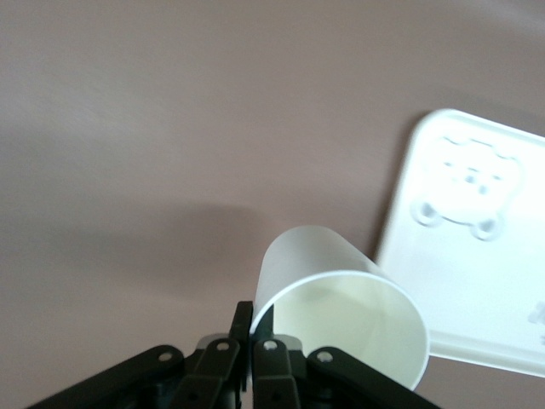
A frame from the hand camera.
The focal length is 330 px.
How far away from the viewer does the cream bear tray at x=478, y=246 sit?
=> 308 mm
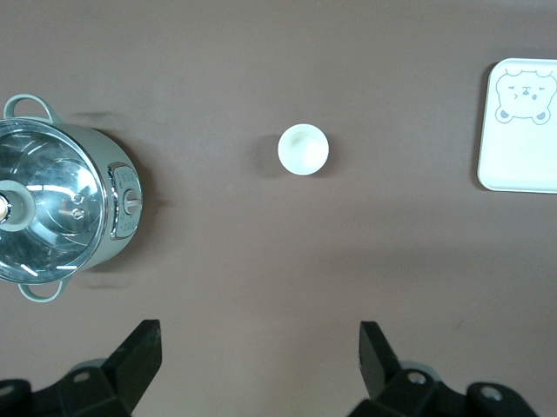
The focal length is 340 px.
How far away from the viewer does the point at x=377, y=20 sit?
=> 564 mm
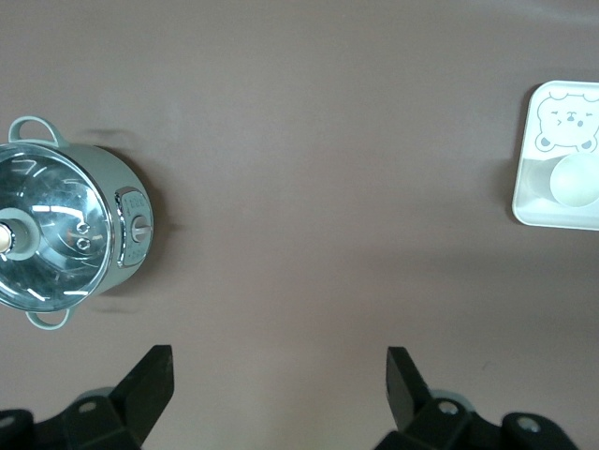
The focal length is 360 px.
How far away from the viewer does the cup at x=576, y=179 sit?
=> 488 mm
